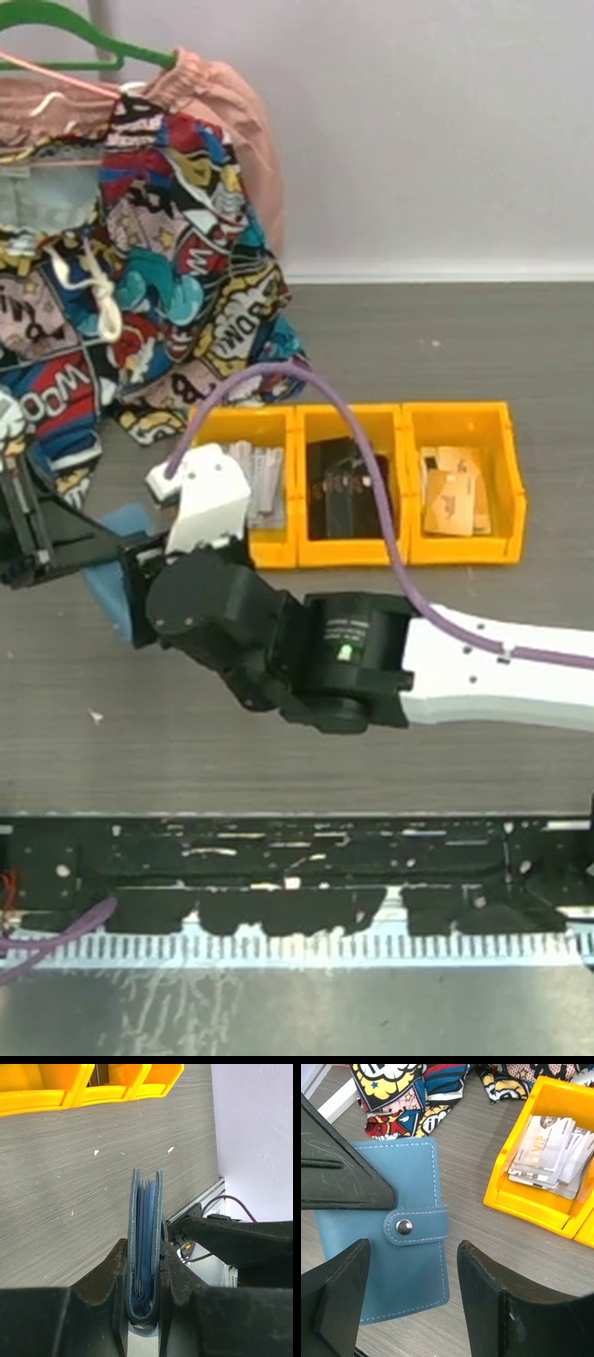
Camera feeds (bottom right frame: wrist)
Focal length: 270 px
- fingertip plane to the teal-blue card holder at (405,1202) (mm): 23
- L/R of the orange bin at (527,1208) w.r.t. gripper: right
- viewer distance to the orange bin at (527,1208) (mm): 336
